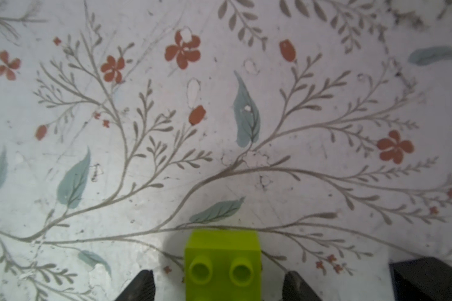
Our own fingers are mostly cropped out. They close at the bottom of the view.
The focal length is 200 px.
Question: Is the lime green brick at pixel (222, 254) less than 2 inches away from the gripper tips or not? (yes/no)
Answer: Yes.

